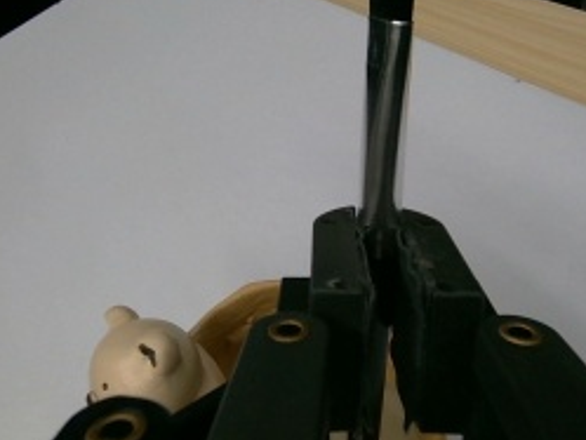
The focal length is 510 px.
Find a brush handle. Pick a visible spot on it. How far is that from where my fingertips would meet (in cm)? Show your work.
Where the fingertips would meet: pixel (362, 241), depth ≈ 11.2 cm
Brush handle: pixel (389, 34), depth ≈ 8.2 cm
Ahead = object depth - fingertip depth = 8.2 - 11.2 = -3.0 cm
Right of the fingertips ≈ 0.2 cm
Down from the fingertips ≈ -3.5 cm
Total distance = √(ahead² + right² + down²) = √((-3.0)² + 0.2² + (-3.5)²) = 4.6 cm
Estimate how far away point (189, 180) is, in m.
0.295
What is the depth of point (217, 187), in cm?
28.6
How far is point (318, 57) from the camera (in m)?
0.335
